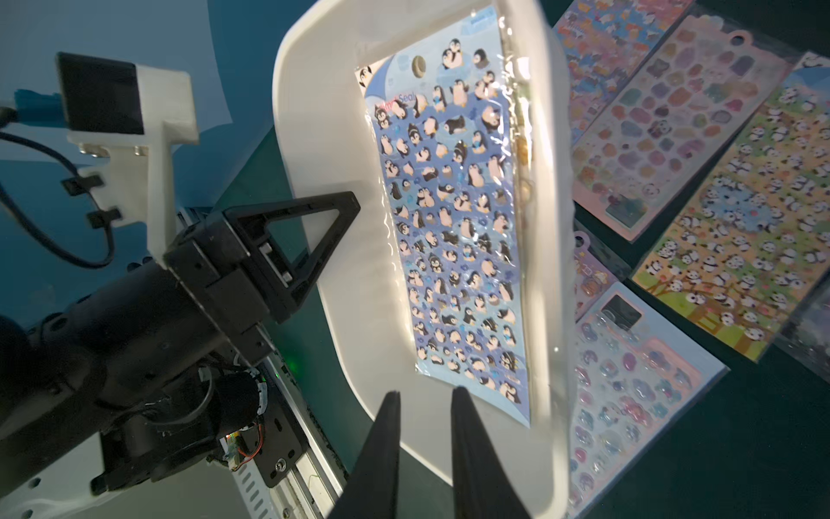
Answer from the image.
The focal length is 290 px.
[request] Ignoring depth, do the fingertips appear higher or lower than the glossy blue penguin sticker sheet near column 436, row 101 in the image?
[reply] In the image, the fingertips appear lower than the glossy blue penguin sticker sheet near column 436, row 101.
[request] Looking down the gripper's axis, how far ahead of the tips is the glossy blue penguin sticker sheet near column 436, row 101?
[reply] The glossy blue penguin sticker sheet near column 436, row 101 is 11.9 centimetres ahead.
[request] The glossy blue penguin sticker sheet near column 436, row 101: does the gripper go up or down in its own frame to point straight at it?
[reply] To aim directly at the glossy blue penguin sticker sheet near column 436, row 101, the end effector must shift, in its own frame, up.
